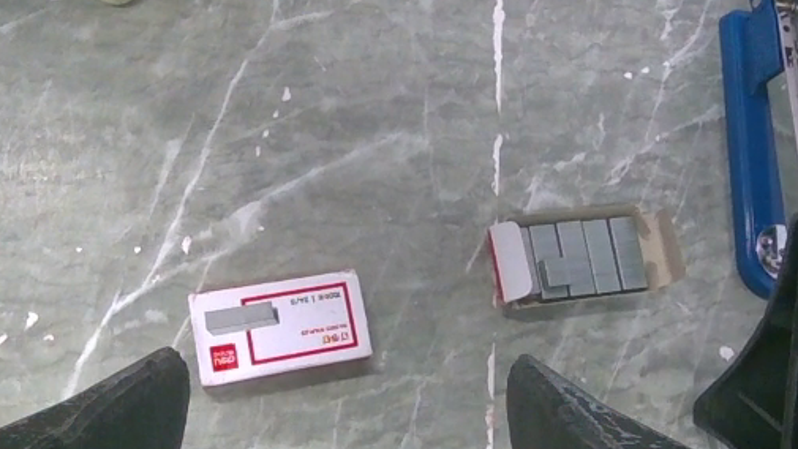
Question: Tell me the distance from the viewpoint to the little red-and-white box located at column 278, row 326. Answer in m.
Answer: 0.272

Question: Find the left/right offset of the little red-and-white box relative to the tips of the gripper. Answer in m. Use signs: + is right.
Answer: -0.032

